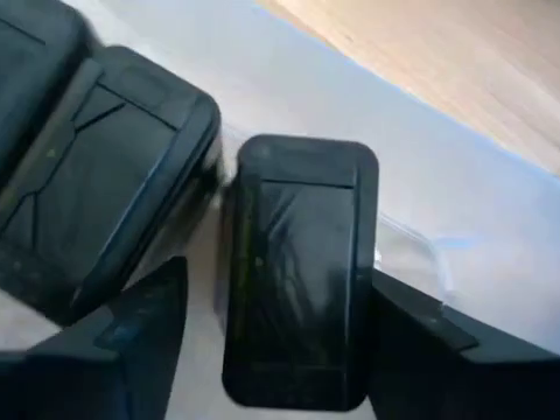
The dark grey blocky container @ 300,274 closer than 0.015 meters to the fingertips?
no
